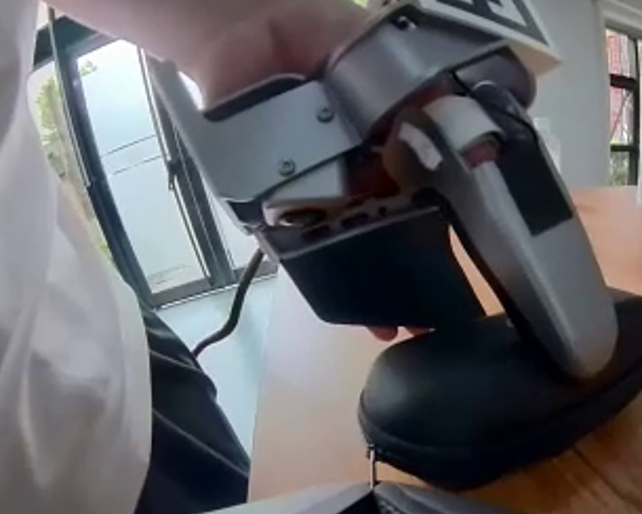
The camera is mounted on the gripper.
The distance between the camera and the spot at pixel (293, 314) comes out to 0.306 m.
The camera is separated from the spot at pixel (586, 510) by 0.072 m.
The vector from the spot at pixel (281, 458) to the spot at pixel (293, 314) has a length of 0.169 m.
The camera is separated from the case @ (508, 397) by 0.097 m.
Straight-line distance, the case @ (508, 397) to the spot at pixel (586, 510): 0.061 m.
The z-distance from the camera to the spot at pixel (407, 135) is 0.123 m.
